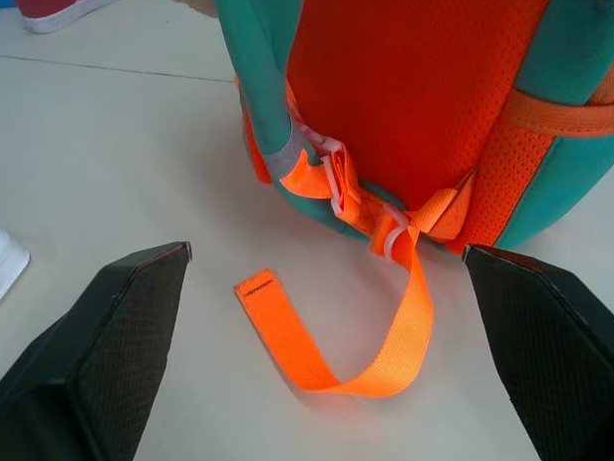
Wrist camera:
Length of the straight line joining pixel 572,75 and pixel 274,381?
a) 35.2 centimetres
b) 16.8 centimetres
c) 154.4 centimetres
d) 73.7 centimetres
b
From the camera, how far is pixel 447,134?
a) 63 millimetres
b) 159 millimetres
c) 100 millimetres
b
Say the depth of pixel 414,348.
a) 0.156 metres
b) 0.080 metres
a
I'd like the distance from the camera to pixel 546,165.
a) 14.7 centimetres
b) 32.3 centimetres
a
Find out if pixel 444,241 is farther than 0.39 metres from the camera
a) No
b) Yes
a
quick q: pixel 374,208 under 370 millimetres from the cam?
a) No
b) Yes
b
